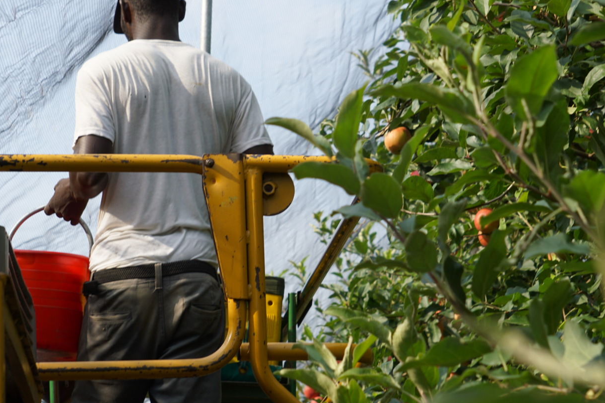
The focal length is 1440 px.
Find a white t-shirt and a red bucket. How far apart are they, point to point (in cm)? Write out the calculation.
White t-shirt: at (162, 124), depth ≈ 294.7 cm
Red bucket: at (55, 295), depth ≈ 302.5 cm
Difference across the image ≈ 42.7 cm
Depth difference = 302.5 - 294.7 = 7.8 cm
Distance = √(difference across the image² + depth difference²) = √(42.7² + 7.8²) = 43.4 cm
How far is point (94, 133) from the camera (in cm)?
285.1
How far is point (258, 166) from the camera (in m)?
2.599
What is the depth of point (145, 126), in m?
2.940
